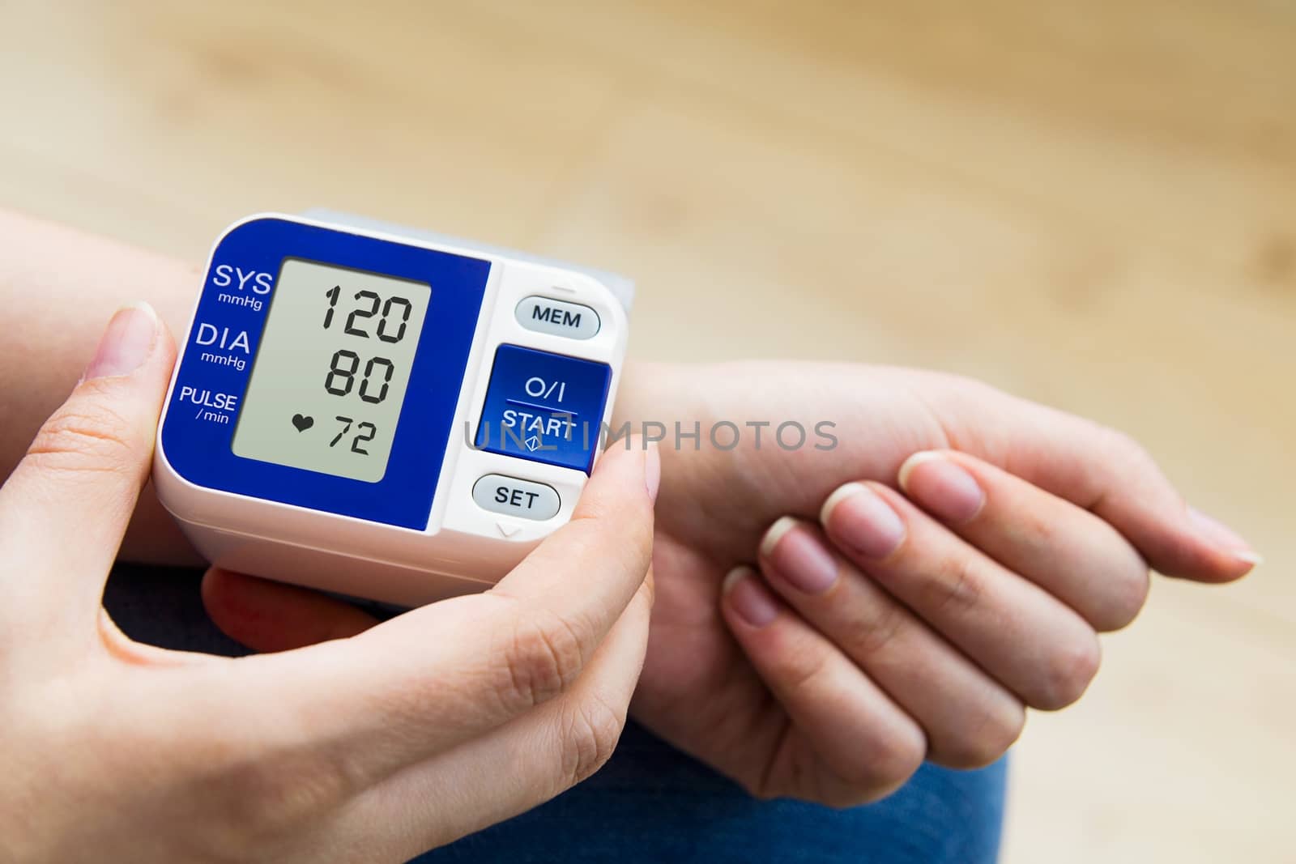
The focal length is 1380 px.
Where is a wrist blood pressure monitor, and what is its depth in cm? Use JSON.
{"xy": [386, 404], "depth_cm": 20.5}
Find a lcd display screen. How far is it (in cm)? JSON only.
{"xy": [332, 369], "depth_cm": 20.5}
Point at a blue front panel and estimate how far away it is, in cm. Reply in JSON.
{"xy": [237, 355], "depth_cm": 20.3}
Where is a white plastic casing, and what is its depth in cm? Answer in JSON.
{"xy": [453, 513], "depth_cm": 20.0}
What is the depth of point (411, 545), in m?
0.20
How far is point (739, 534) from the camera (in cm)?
25.3
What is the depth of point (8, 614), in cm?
16.3
